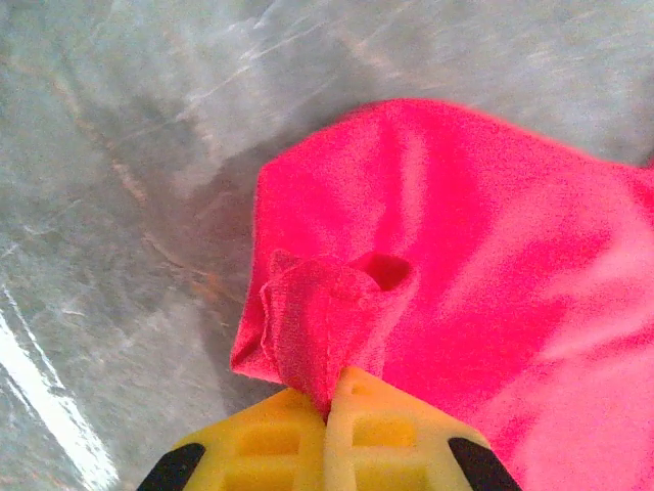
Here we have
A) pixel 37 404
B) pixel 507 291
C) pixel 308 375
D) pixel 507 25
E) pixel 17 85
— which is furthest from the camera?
pixel 507 291

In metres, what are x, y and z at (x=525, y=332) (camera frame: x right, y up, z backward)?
(0.094, -0.040, -0.185)

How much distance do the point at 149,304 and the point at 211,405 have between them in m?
0.05

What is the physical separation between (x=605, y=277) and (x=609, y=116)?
3.13 inches

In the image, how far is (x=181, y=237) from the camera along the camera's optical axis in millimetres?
132

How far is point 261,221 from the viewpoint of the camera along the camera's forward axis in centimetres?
13.3

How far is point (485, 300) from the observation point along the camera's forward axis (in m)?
0.18

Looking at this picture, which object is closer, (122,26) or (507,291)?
(122,26)

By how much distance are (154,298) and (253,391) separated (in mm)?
54

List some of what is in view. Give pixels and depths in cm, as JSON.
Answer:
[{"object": "bright red cloth t-shirt", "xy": [480, 266], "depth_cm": 17.6}]

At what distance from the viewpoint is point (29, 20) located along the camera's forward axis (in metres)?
0.10

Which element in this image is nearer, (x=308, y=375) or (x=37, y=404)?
(x=308, y=375)

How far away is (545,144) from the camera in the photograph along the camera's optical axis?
18.1 centimetres

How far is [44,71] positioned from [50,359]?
85 mm

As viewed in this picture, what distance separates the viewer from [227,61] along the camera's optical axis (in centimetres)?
12.4

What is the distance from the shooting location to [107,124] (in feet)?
0.38

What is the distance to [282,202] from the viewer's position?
0.14 meters

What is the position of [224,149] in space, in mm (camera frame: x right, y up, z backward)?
(-32, 31, -130)
